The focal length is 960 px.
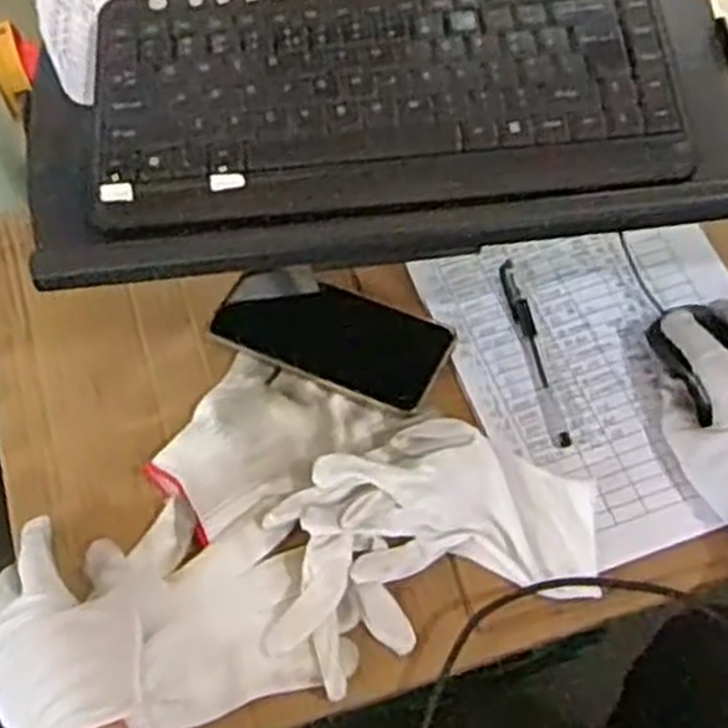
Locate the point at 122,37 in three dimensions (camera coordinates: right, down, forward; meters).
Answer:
(-0.138, -0.187, 0.555)

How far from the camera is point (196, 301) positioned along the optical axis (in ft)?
2.32

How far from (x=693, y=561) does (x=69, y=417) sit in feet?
1.42

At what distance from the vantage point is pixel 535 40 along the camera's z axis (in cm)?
52.9

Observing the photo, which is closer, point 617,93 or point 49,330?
point 617,93

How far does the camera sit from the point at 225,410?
2.139ft

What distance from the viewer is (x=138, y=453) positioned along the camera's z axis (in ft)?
2.15

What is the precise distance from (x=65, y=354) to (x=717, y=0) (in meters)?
0.49

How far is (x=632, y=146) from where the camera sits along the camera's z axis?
501 millimetres

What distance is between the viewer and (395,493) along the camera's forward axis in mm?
587

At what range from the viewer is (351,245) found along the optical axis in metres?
0.51

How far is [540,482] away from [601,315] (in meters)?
0.14

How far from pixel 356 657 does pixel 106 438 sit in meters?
0.23

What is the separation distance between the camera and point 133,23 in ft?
1.83

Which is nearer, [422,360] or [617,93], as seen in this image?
[617,93]

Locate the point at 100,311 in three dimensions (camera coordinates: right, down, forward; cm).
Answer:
(-19.6, -3.9, 71.2)

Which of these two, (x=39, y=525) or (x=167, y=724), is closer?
(x=167, y=724)

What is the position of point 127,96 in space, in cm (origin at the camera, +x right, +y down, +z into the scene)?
(-13.0, -14.7, 53.1)

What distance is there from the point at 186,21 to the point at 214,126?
81 millimetres

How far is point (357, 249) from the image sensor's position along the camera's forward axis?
0.51 metres

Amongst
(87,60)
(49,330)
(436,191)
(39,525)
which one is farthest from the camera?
(49,330)

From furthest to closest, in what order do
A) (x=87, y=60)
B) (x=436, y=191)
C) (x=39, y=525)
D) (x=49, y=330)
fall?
(x=49, y=330) > (x=39, y=525) > (x=87, y=60) > (x=436, y=191)

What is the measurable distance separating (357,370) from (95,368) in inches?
7.50
